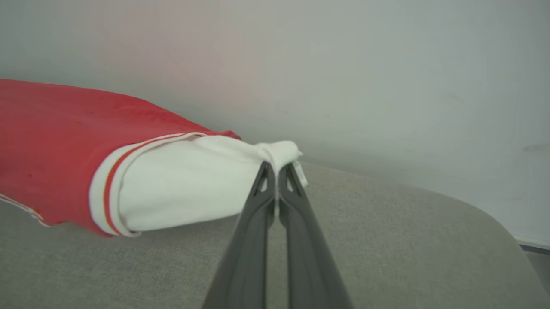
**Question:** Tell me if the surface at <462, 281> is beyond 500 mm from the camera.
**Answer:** no

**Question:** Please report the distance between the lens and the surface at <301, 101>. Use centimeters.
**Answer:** 35.9 cm

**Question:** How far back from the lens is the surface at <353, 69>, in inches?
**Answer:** 12.2 in

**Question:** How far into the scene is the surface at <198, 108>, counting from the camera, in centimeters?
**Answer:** 39.6 cm

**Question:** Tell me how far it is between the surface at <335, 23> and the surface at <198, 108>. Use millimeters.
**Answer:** 269 mm

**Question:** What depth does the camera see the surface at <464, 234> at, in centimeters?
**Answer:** 25.6 cm

